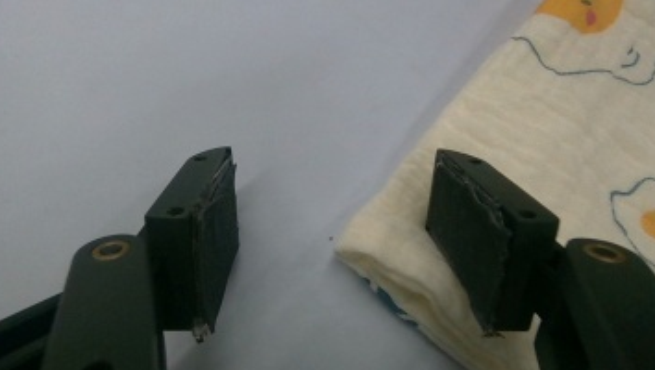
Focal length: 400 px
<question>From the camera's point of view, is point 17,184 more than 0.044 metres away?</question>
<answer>Yes</answer>
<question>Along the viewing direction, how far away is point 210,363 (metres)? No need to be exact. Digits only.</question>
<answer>0.09</answer>
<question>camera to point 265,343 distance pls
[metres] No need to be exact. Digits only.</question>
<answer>0.09</answer>
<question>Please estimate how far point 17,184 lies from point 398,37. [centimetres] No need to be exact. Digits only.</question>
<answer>13</answer>
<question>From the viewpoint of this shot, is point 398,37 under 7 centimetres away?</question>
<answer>No</answer>
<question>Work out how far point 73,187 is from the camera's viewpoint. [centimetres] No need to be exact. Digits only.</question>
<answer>11</answer>
